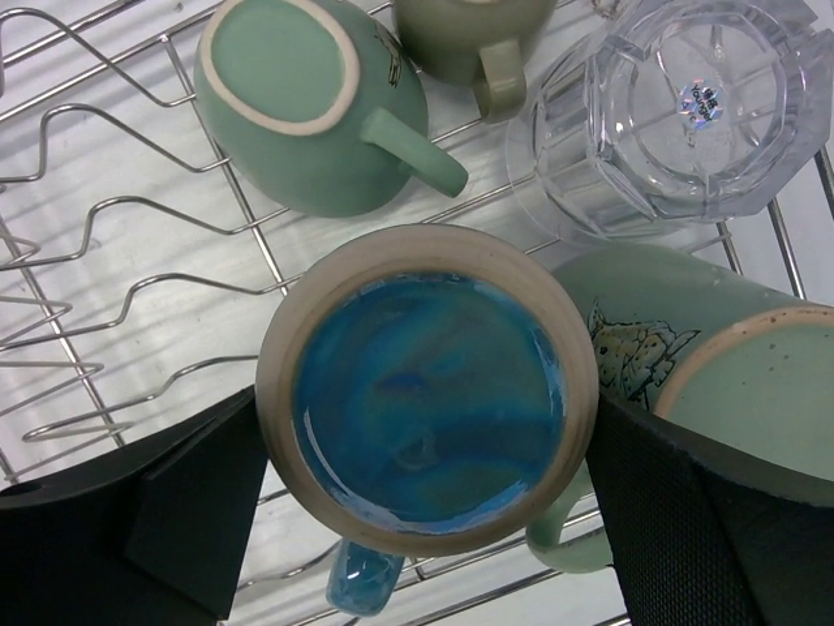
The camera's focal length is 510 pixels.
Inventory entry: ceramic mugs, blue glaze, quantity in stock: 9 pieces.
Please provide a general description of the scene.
Several pieces of drinkware rest upside down on a metal wire rack above a pale surface. A glossy blue mug is in the centre between two dark gripper fingers, with green mugs, an olive-brown cup and a clear faceted vessel around it.
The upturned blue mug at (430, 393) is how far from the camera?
Maybe 0.122 metres.
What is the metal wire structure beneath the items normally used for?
It is normally used for holding washed dishes while they drain and dry.
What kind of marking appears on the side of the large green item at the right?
It bears a dark-outlined illustration with brownish colouring.
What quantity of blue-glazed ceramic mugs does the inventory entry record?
The inventory entry records 9 pieces.
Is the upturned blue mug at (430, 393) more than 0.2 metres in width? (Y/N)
N
